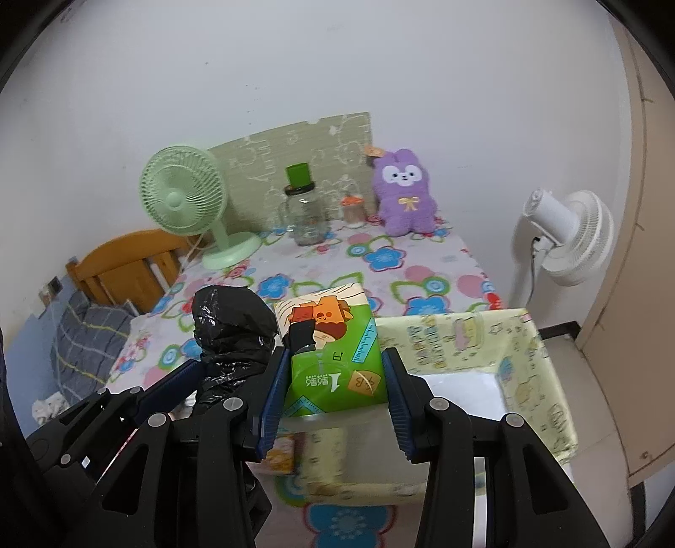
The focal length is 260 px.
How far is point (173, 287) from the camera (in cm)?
57.5
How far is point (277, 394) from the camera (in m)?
0.090
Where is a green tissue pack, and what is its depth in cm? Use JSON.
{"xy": [336, 369], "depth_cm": 11.1}
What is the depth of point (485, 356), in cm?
23.8
